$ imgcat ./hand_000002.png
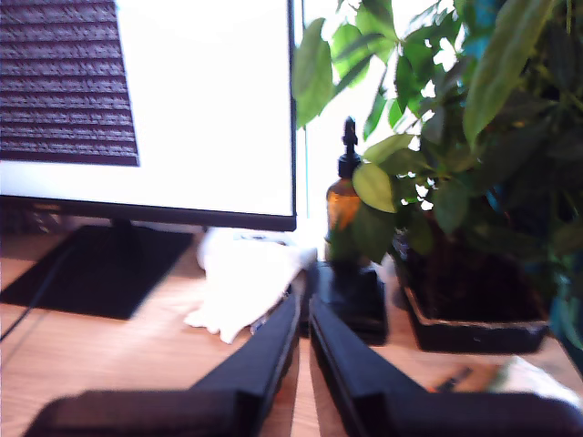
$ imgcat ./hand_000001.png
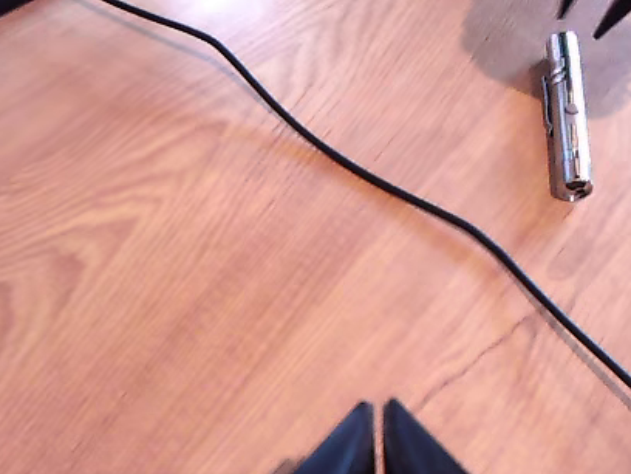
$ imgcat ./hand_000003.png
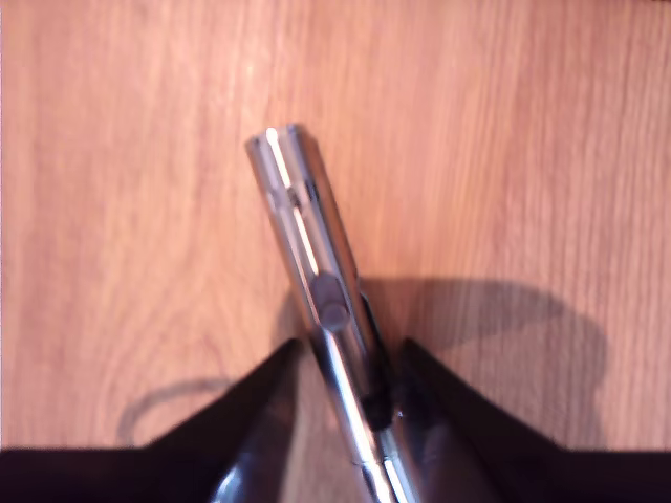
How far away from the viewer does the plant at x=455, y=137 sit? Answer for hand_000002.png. 33.2 cm
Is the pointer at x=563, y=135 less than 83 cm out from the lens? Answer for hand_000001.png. Yes
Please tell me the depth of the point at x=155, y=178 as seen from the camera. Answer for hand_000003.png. 13.3 cm
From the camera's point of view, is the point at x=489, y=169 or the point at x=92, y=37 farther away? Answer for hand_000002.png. The point at x=92, y=37
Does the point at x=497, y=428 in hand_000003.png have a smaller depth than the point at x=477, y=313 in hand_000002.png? Yes
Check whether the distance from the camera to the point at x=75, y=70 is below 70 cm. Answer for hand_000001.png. Yes
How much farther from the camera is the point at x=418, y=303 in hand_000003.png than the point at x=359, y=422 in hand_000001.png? 2.2 cm
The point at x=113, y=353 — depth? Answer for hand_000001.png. 29.3 cm
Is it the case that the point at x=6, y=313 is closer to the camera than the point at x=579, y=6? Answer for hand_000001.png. Yes
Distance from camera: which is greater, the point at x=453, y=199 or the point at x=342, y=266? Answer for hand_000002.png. The point at x=342, y=266
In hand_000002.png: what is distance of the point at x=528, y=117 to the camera 31.9 cm
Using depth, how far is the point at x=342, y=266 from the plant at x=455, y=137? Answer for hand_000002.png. 22.6 cm
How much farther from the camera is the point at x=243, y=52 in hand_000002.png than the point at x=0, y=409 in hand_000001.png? 7.6 cm
